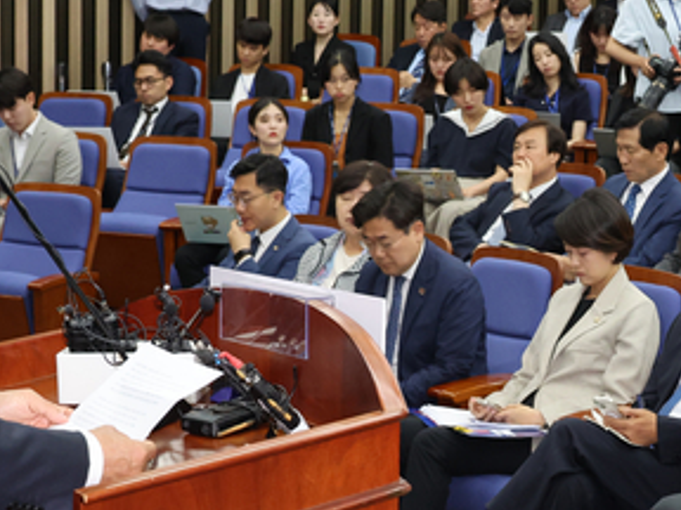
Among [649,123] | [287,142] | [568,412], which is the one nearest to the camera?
[568,412]

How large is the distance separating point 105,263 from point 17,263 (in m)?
0.55

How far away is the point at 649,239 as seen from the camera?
4.92 metres

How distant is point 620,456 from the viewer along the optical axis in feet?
10.6

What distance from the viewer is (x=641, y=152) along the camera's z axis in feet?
16.5

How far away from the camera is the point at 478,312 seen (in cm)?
392

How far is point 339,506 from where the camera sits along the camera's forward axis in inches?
72.0

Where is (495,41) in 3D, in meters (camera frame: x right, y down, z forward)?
(0.93, -1.29, 8.93)

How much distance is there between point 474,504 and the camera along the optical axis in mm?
3641

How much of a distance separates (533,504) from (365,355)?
138 cm

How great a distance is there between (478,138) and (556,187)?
108 cm

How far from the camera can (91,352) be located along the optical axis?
2.19 m

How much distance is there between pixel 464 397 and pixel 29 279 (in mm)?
2320

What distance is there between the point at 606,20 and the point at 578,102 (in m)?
1.09

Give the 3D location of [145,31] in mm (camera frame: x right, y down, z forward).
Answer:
(-1065, -1228, 8357)

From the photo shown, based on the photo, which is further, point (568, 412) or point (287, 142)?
point (287, 142)

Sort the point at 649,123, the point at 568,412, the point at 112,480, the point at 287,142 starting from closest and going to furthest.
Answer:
the point at 112,480 < the point at 568,412 < the point at 649,123 < the point at 287,142

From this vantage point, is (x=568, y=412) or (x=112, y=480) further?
(x=568, y=412)

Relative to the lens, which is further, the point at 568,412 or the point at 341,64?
the point at 341,64

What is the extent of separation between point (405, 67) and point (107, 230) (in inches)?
128

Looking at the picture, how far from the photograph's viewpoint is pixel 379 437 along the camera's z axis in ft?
6.16

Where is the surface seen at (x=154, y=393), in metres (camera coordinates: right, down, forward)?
(-0.23, 0.17, 1.88)

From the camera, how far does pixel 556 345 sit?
11.9 ft
